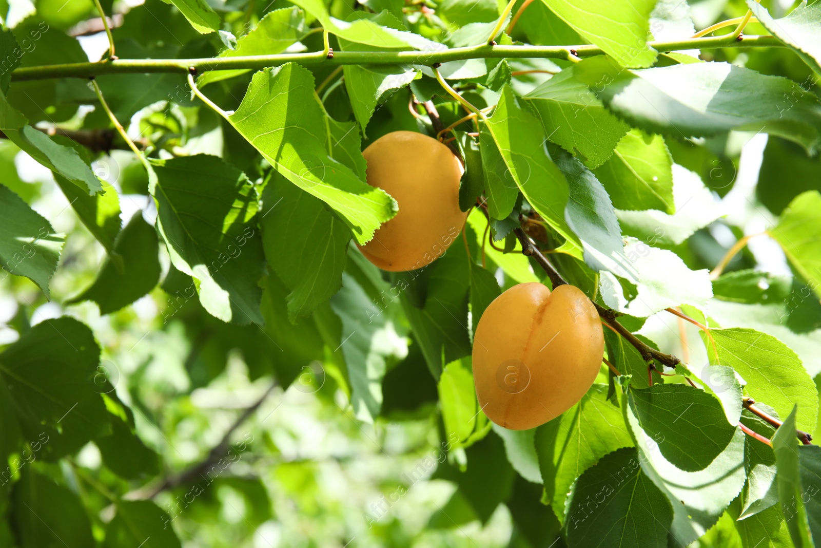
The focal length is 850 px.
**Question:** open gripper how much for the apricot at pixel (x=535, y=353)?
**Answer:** 3.9 centimeters

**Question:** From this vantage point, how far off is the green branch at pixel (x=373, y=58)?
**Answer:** 26.4 centimeters

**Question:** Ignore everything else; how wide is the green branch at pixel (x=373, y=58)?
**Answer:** 0.4 centimeters

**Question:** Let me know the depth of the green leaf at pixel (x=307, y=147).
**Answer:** 25.4 centimeters

